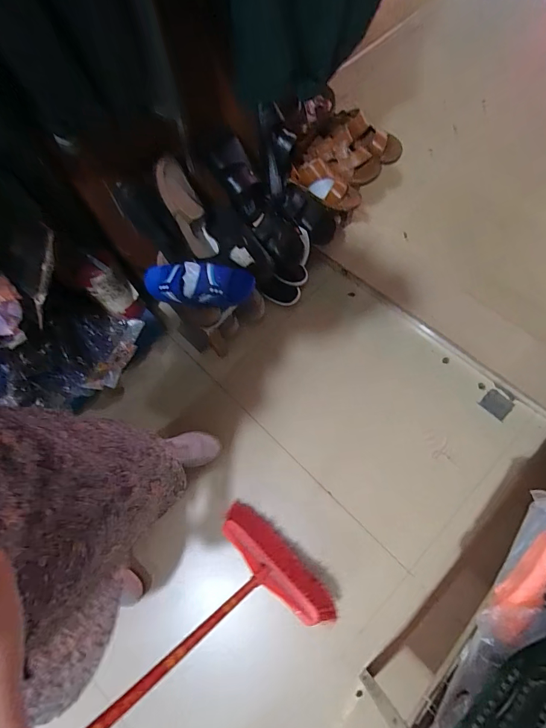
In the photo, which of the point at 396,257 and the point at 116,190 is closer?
the point at 116,190

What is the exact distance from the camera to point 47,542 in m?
0.53

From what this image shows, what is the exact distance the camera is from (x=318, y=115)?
1.14 meters

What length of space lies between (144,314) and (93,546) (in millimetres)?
789

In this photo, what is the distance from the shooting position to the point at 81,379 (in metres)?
1.04

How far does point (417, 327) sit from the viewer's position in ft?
4.44

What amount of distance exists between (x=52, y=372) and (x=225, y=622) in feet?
2.75

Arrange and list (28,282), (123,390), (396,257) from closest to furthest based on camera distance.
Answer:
(28,282)
(123,390)
(396,257)

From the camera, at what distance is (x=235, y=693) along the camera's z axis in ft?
3.45

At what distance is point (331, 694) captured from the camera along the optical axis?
102.5 cm

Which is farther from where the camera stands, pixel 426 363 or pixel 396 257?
pixel 396 257

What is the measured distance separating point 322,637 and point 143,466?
0.80 meters

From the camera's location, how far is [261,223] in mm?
1050

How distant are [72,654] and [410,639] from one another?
2.900 ft

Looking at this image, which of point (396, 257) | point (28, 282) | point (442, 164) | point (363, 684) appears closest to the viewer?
point (28, 282)

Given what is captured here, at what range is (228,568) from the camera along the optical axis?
114.9 centimetres

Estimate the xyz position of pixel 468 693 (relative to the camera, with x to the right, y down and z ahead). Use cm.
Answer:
(36.9, 62.2, 72.7)

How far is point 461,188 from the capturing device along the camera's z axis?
5.450ft

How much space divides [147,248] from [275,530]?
2.819 ft

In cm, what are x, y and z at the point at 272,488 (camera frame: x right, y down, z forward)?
(-0.3, 39.4, 121.9)

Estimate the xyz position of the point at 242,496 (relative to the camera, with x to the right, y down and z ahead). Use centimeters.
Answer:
(-9.5, 41.4, 120.8)

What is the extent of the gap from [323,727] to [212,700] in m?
0.30
